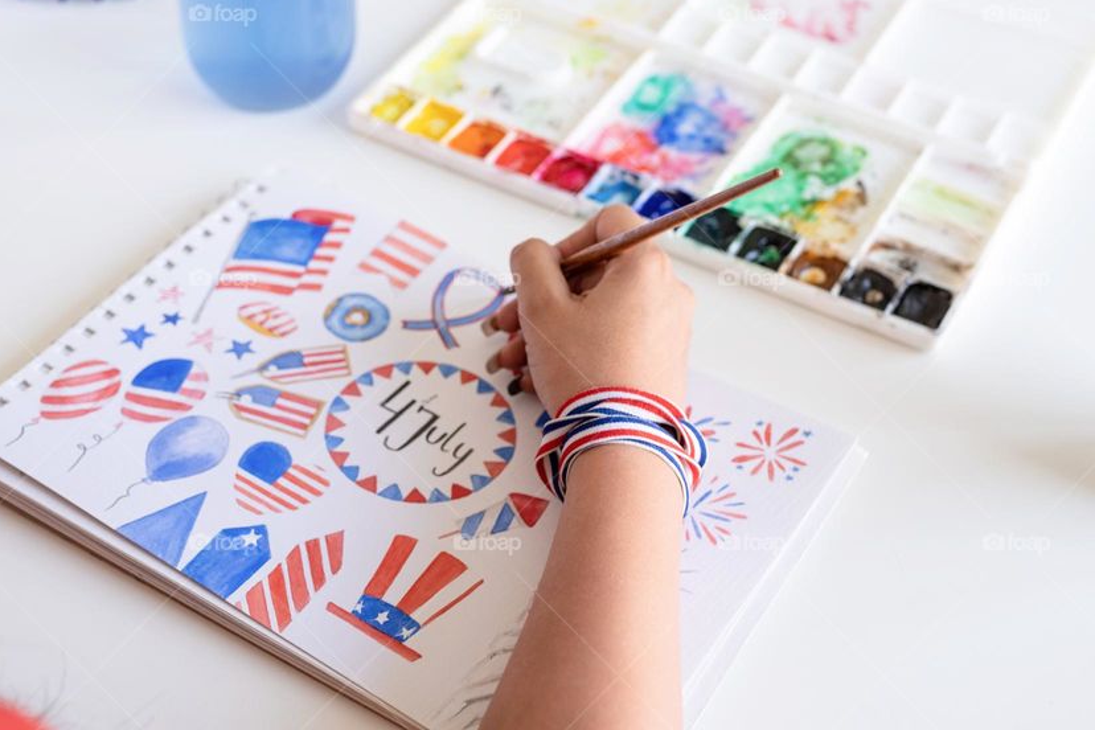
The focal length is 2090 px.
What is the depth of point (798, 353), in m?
0.879
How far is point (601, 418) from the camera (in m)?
0.789
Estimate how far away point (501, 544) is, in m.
0.785
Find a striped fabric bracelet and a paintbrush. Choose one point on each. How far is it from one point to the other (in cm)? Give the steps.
Striped fabric bracelet: pixel (619, 429), depth ~ 78.5 cm
Paintbrush: pixel (659, 225), depth ~ 82.3 cm
Offset across the image ~ 8.0 cm
Depth offset = 82.3 - 78.5 = 3.8 cm
Straight-line distance = sqrt(offset across the image**2 + depth offset**2) = sqrt(8.0**2 + 3.8**2) = 8.9 cm
